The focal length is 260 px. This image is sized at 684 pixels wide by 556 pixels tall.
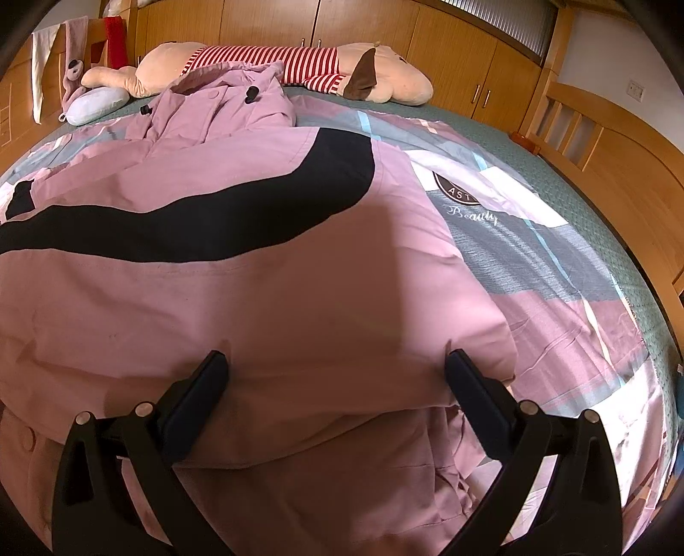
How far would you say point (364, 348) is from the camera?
10.9 cm

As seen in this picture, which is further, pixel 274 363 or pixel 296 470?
pixel 274 363

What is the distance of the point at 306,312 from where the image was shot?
116mm

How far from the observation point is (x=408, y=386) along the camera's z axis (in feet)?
0.324

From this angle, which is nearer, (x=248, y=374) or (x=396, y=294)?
(x=248, y=374)

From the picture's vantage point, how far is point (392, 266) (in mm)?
133

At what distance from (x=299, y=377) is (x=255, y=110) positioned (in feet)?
0.977

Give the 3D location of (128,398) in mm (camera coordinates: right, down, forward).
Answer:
(-93, 53, 80)

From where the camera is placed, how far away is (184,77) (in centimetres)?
26.9

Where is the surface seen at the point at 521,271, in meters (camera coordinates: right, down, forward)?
(0.182, -0.008, 0.217)

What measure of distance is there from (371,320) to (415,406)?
0.043m

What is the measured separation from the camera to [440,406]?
9.6 centimetres

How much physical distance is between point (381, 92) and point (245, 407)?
0.814 m

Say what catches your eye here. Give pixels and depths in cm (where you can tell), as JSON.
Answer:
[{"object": "red-and-white striped shirt", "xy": [305, 65], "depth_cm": 60.2}, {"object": "dark round badge", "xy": [455, 188], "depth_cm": 29.7}, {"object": "small pale blue cushion", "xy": [96, 105]}]

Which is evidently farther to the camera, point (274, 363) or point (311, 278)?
point (311, 278)

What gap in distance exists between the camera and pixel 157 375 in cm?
9.1

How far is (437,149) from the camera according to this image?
393 millimetres

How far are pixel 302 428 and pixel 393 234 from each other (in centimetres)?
11.0
